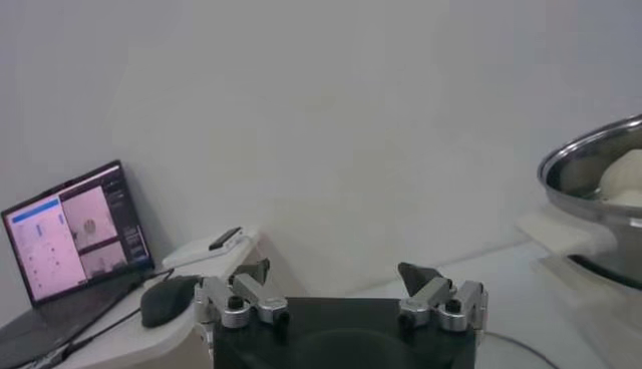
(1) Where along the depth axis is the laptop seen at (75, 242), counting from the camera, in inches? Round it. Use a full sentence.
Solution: The range from the camera to the laptop seen at (75, 242) is 29 in.
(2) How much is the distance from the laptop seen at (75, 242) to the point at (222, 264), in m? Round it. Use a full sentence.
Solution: The real-world distance between the laptop seen at (75, 242) and the point at (222, 264) is approximately 0.42 m.
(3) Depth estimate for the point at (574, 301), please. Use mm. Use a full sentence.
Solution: The distance between the lens and the point at (574, 301) is 302 mm.
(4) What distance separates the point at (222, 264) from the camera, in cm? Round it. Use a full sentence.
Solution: The range from the camera to the point at (222, 264) is 58 cm.
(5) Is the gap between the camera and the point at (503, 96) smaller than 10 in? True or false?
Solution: False.
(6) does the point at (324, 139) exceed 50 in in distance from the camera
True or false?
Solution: False.
